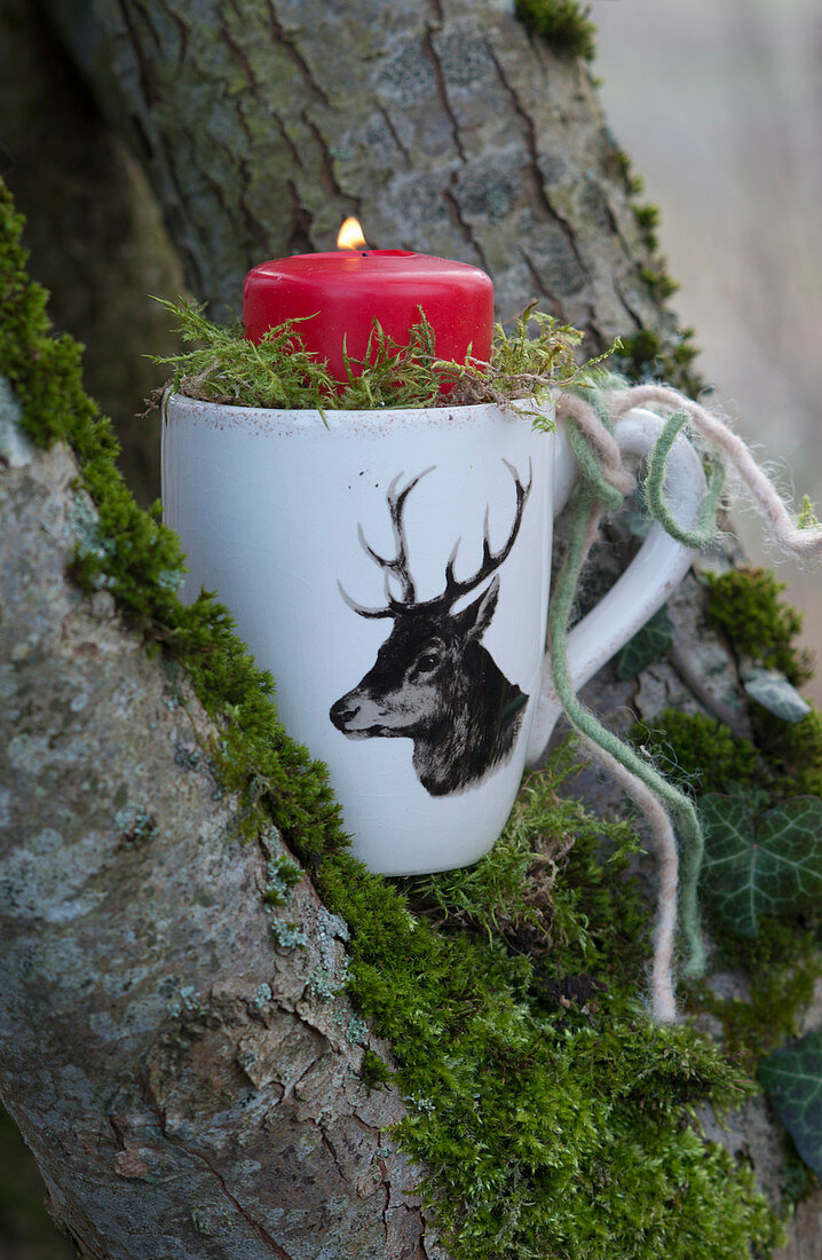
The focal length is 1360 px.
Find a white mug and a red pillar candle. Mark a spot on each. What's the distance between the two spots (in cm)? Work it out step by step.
White mug: at (404, 595), depth ≈ 28.6 cm
Red pillar candle: at (369, 299), depth ≈ 28.1 cm
Offset across the image ≈ 6.2 cm
Depth offset = 28.6 − 28.1 = 0.5 cm
Distance = √(offset across the image² + depth offset²) = √(6.2² + 0.5²) = 6.2 cm
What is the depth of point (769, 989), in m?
0.377
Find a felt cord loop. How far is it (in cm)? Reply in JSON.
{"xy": [635, 771], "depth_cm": 33.5}
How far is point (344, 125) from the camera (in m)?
0.421
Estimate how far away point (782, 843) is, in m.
0.371
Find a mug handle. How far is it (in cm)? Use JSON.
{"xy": [637, 576], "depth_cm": 35.3}
